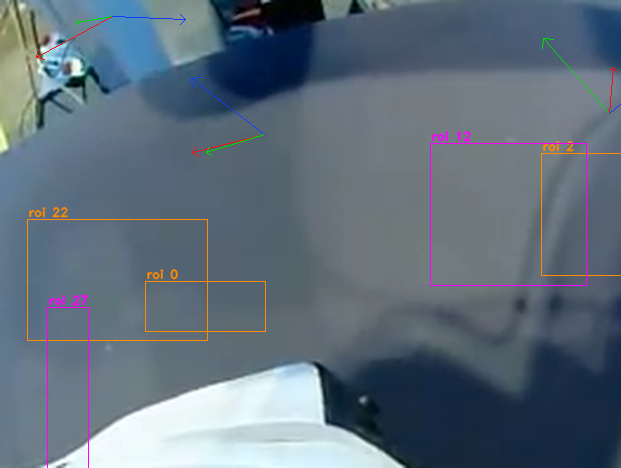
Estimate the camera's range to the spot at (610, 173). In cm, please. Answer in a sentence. Judging by eye, the spot at (610, 173) is 33.0 cm from the camera.
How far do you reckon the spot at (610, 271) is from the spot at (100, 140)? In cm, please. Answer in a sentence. The spot at (610, 271) and the spot at (100, 140) are 42.0 cm apart.
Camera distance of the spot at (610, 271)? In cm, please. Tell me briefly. The spot at (610, 271) sits 30.2 cm from the camera.
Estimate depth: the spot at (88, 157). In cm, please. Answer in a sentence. Relative to the camera, the spot at (88, 157) sits at a depth of 40.1 cm.
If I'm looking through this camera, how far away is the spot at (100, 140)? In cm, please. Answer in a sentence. In this image, the depth of the spot at (100, 140) is roughly 40.5 cm.
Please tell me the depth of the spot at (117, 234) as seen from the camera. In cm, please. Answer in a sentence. Along the camera's viewing axis, the spot at (117, 234) is 36.8 cm out.
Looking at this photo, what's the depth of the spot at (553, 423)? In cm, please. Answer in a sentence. Relative to the camera, the spot at (553, 423) sits at a depth of 27.1 cm.
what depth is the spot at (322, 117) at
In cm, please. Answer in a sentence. The distance from the camera to the spot at (322, 117) is 37.7 cm.
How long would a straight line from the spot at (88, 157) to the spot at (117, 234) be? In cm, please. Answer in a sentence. The Euclidean distance from the spot at (88, 157) to the spot at (117, 234) measures 8.7 cm.
